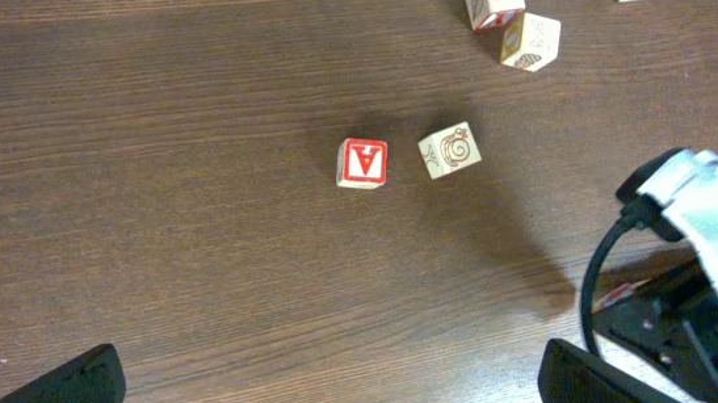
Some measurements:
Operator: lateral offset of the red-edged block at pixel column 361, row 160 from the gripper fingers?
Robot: 1.9 cm right.
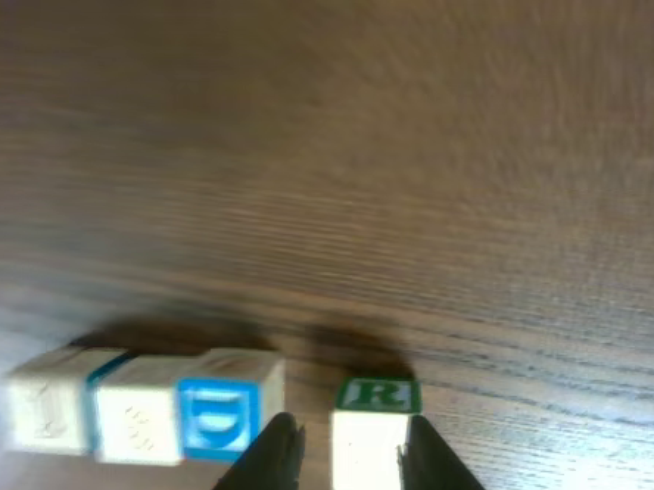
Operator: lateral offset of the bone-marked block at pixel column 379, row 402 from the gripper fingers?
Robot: 1.0 cm right.
